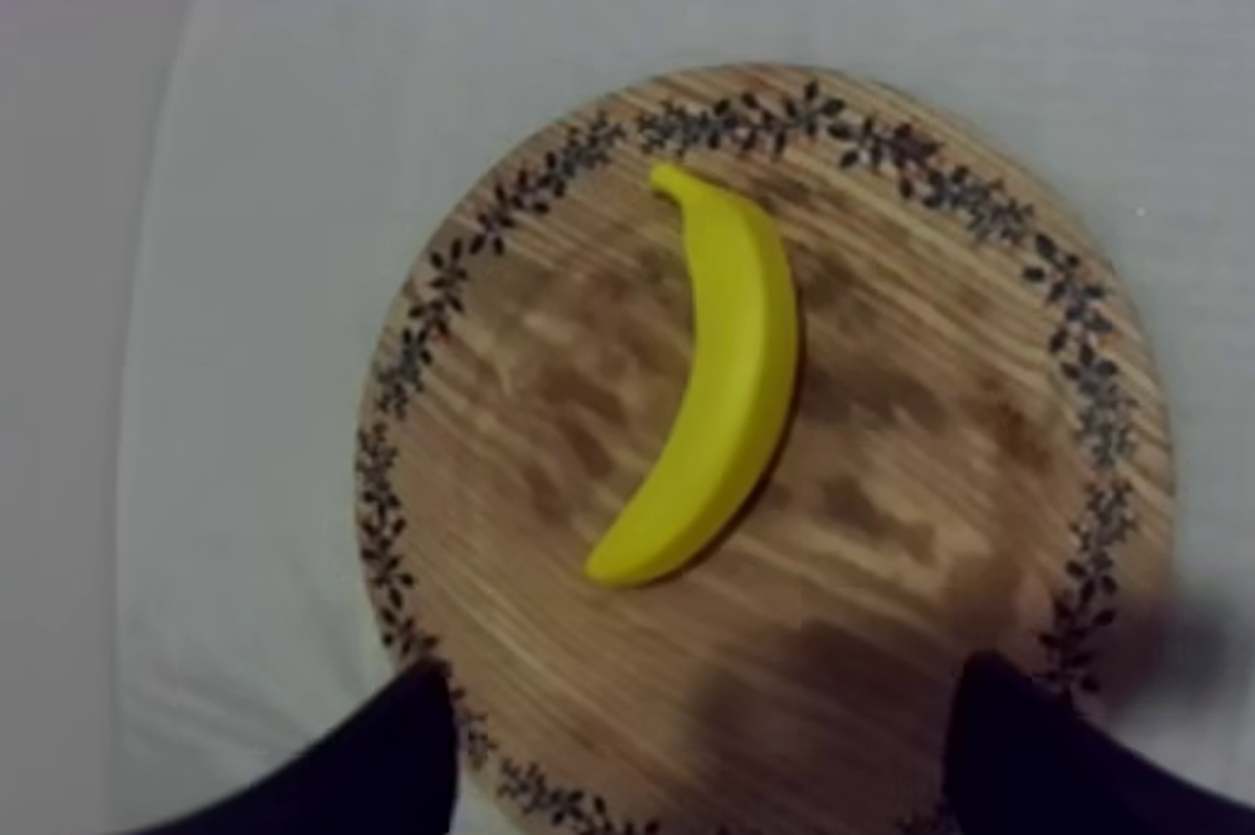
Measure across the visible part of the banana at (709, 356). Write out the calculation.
True size ≈ 13.9 cm
Edges: (674, 569), (736, 196)
Apparent size = √((736 − 674)² + (569 − 196)²) = 378 px
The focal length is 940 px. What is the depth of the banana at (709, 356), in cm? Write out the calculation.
Distance from the camera = focal length × true size ÷ apparent size = 940 × 13.9 ÷ 378 = 34.6 cm
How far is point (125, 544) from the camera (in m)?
0.506
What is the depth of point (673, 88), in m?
0.357
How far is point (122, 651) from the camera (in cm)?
51.1
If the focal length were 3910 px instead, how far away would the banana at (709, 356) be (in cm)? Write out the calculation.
Distance from the camera = focal length × true size ÷ apparent size = 3910 × 13.9 ÷ 378 = 143.8 cm
